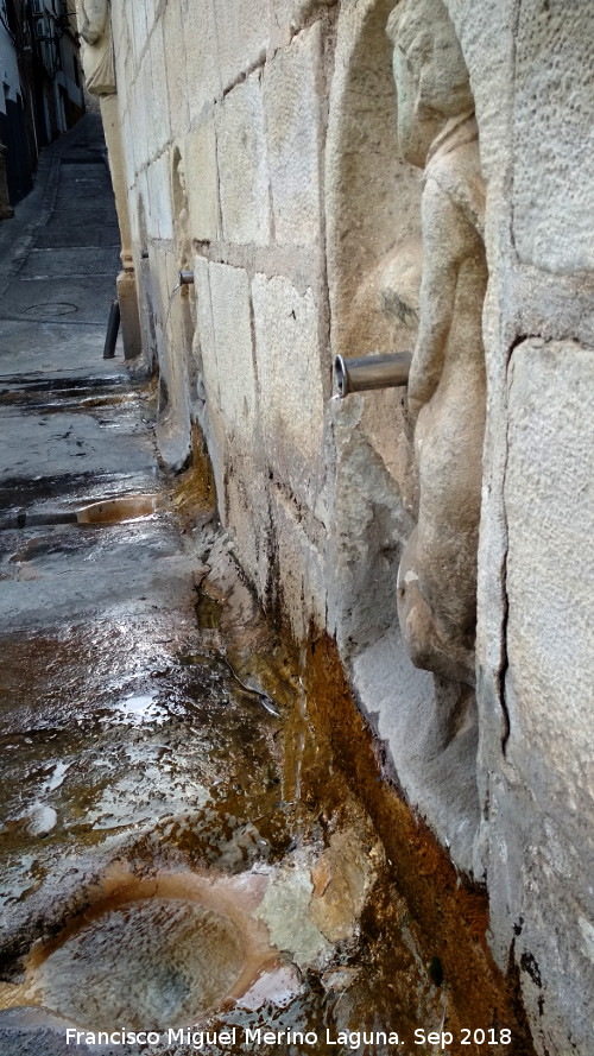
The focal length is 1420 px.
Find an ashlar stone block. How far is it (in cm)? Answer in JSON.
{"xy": [288, 379], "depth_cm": 231.5}
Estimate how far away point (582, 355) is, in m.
1.31
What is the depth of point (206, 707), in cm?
242.5
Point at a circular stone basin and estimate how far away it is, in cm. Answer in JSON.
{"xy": [143, 965], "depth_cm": 182.8}
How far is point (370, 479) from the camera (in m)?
2.01
